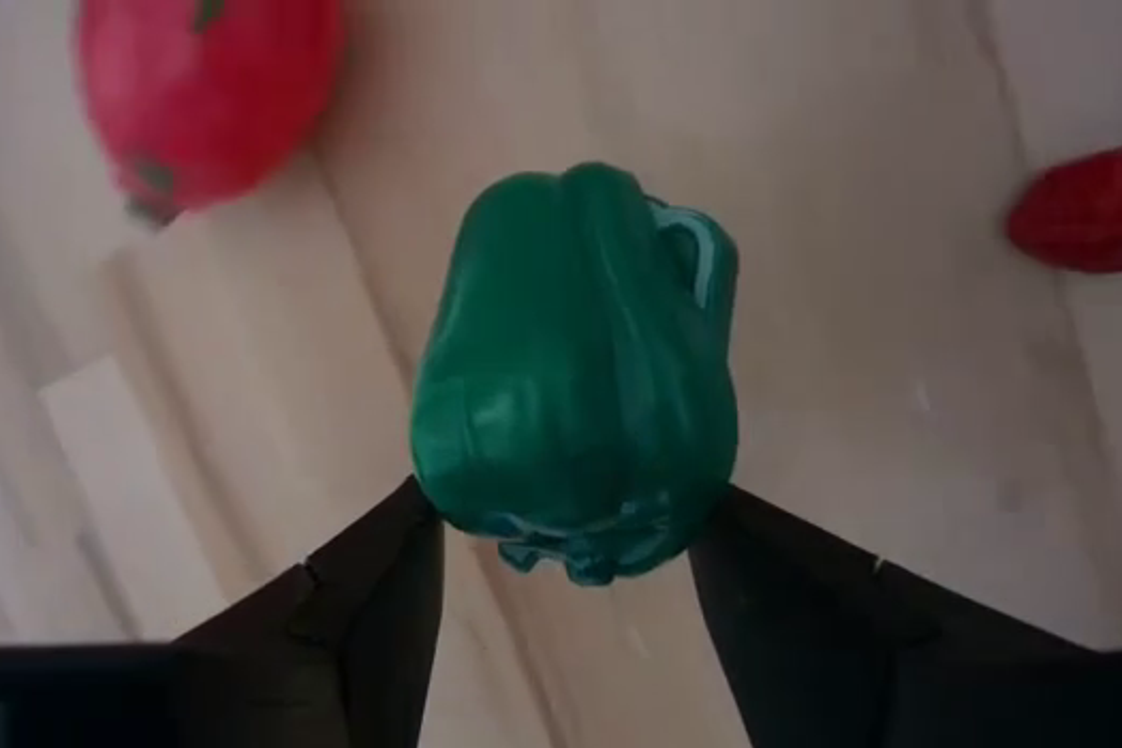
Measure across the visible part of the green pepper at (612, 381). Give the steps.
True span ≈ 4.1 cm
Endpoints: (433, 330), (735, 416)
Span in the image = √((735 - 433)² + (416 - 330)²) = 314 px
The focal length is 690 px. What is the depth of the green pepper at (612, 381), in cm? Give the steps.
Distance from the camera = focal length × true span / span in the image = 690 × 4.1 / 314 = 9.0 cm
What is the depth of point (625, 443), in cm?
8.4
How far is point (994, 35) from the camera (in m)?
0.125
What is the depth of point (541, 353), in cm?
8.4
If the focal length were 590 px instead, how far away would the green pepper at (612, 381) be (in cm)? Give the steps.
Distance from the camera = focal length × true span / span in the image = 590 × 4.1 / 314 = 7.7 cm
